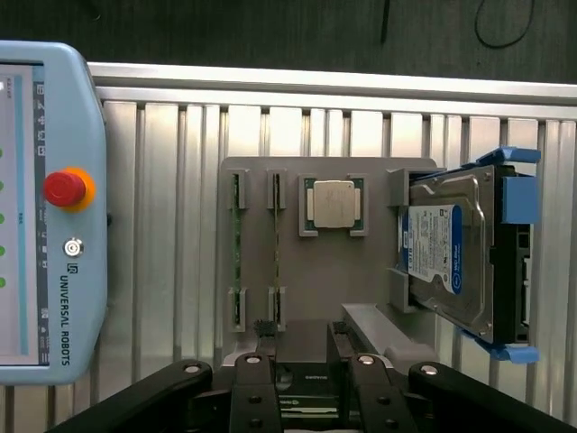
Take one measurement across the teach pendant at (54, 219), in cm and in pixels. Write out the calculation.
Real span ≈ 29.4 cm
Opposite edges: (54, 42), (54, 385)
Span in pixels = 385 - 42 = 343 px
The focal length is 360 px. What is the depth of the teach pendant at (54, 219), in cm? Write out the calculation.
Depth = focal length × real span / span in pixels = 360 × 29.4 / 343 = 30.9 cm
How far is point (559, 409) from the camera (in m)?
0.36
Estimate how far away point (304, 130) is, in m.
0.35
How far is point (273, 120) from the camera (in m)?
0.34
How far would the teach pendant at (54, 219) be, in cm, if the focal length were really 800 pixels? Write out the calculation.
Depth = focal length × real span / span in pixels = 800 × 29.4 / 343 = 68.6 cm
